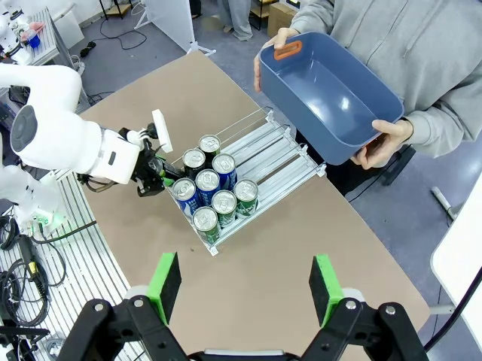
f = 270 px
What's the actual width across the green beverage can near (224, 201) in cm?
The real-world width of the green beverage can near (224, 201) is close to 4.3 cm.
How far is the blue bin from me, looking through this camera in cm?
Measured from the camera, the blue bin is 58.0 cm away.
Camera distance of the green beverage can near (224, 201) in cm?
The depth of the green beverage can near (224, 201) is 55.5 cm.
